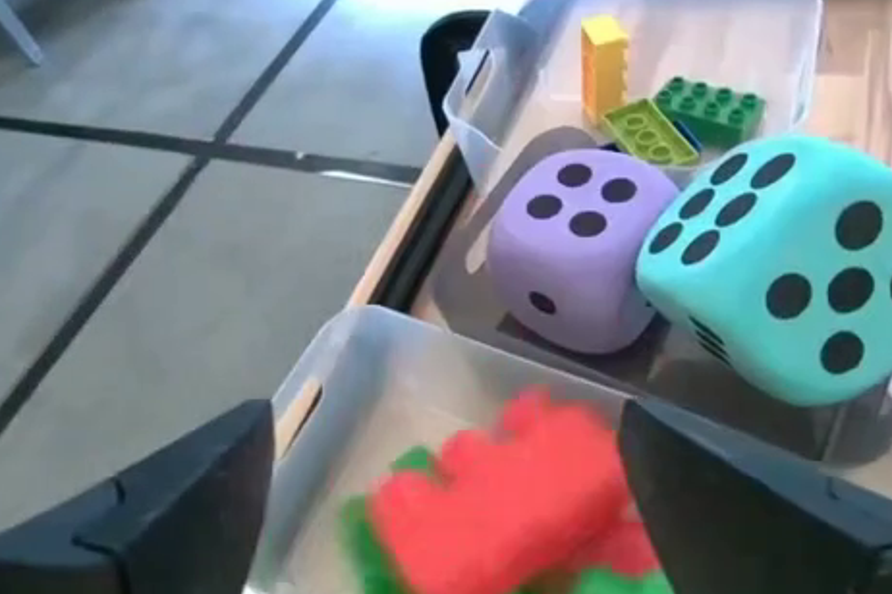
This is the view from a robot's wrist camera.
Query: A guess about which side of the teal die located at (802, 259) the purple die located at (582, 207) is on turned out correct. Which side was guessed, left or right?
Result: left
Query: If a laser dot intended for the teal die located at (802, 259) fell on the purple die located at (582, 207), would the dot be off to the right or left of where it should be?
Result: left
